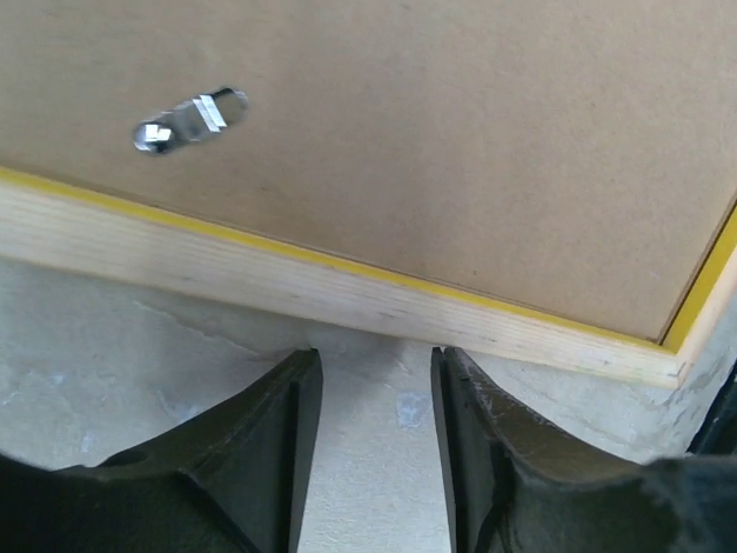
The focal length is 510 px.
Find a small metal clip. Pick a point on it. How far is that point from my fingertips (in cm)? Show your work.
Where the fingertips would meet: pixel (379, 361), depth ~ 14.8 cm
Small metal clip: pixel (188, 124), depth ~ 10.6 cm
Ahead = object depth - fingertip depth = 10.6 - 14.8 = -4.2 cm
Right of the fingertips ~ -3.8 cm
Down from the fingertips ~ -5.7 cm
Distance = sqrt(ahead**2 + right**2 + down**2) = sqrt((-4.2)**2 + (-3.8)**2 + (-5.7)**2) = 8.0 cm
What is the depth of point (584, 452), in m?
0.07
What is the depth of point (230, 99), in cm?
10.8
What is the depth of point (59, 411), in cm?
12.5
